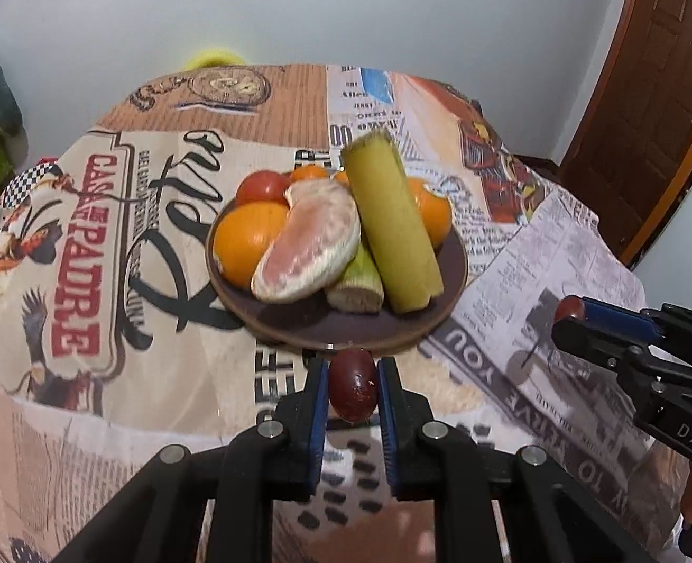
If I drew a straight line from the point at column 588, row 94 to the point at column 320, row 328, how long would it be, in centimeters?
228.3 centimeters.

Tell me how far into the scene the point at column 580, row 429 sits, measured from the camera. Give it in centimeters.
16.9 centimeters.

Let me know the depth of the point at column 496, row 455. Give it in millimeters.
66 millimeters.

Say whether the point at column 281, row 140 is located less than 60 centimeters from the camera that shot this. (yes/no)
Yes.

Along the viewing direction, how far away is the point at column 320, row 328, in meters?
0.189 meters.

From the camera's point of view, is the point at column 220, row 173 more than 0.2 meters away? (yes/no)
Yes.

